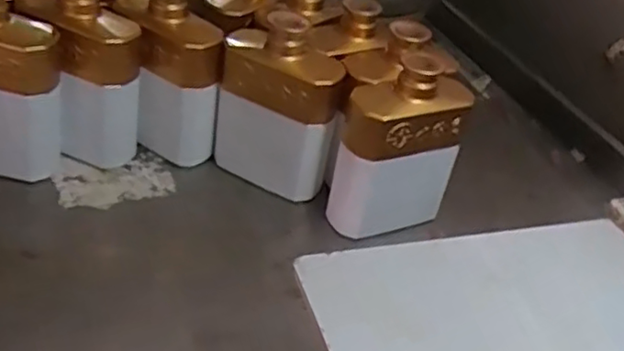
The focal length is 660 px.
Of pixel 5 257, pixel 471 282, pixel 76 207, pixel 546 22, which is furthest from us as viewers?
pixel 546 22

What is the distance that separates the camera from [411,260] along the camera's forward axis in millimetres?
436

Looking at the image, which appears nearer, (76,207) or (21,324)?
(21,324)

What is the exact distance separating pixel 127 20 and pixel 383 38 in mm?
235

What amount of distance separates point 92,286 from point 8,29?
0.728 feet

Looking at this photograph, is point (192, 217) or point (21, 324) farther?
point (192, 217)

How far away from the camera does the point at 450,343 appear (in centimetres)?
51.0

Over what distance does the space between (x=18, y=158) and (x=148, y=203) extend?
5.35 inches

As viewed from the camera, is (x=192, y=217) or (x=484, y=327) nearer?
(x=484, y=327)

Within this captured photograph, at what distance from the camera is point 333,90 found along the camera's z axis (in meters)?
0.562

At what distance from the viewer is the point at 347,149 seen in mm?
551

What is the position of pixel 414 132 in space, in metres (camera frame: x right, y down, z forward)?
(0.084, -0.035, 0.537)

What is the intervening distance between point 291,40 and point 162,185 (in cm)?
18.8

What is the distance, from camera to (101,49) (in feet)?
1.897

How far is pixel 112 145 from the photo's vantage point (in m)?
0.638

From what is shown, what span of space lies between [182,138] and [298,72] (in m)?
0.145

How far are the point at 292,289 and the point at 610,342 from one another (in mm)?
254

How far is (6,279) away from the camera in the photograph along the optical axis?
513mm

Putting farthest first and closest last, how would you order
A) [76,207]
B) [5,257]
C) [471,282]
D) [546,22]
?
[546,22], [76,207], [5,257], [471,282]

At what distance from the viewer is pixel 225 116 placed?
0.610 m

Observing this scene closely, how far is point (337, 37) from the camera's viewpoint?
0.592m

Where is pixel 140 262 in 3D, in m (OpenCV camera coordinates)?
(-0.146, 0.074, 0.558)

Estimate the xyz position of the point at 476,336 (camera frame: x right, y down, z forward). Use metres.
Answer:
(0.127, 0.125, 0.507)
